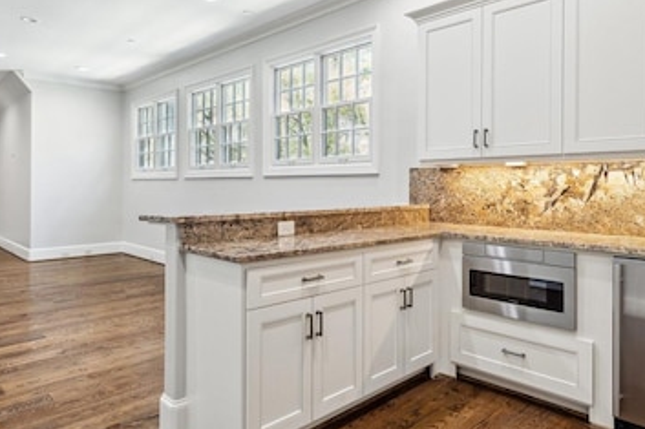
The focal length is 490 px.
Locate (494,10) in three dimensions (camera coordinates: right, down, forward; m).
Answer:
(1.04, -1.26, 3.02)

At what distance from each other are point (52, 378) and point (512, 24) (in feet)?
11.7

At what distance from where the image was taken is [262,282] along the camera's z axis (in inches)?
80.4

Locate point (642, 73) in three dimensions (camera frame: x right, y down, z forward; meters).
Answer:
(1.60, -0.72, 2.56)

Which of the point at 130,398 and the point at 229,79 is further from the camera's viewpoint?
the point at 229,79

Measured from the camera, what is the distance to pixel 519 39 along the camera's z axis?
2.94 metres

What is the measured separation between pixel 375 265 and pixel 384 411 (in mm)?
796

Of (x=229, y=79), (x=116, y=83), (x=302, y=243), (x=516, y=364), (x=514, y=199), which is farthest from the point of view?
(x=116, y=83)

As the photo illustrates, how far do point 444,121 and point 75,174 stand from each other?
6.33 metres

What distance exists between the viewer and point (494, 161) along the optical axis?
311cm

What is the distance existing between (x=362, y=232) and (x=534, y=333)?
107 cm

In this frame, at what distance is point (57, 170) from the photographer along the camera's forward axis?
729 cm

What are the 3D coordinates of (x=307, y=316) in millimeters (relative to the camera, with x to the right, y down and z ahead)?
(-76, 461, 2246)

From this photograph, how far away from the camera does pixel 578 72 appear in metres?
2.75

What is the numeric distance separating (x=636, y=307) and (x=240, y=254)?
189 centimetres

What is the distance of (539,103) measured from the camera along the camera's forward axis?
290cm

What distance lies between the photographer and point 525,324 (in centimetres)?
281

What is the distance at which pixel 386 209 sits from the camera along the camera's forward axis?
10.9 ft

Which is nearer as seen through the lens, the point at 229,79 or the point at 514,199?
the point at 514,199

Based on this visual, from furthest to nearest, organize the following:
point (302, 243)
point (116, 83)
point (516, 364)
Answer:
point (116, 83) → point (516, 364) → point (302, 243)

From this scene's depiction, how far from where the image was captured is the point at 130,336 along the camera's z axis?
150 inches

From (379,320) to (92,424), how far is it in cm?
157

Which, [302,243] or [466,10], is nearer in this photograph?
[302,243]
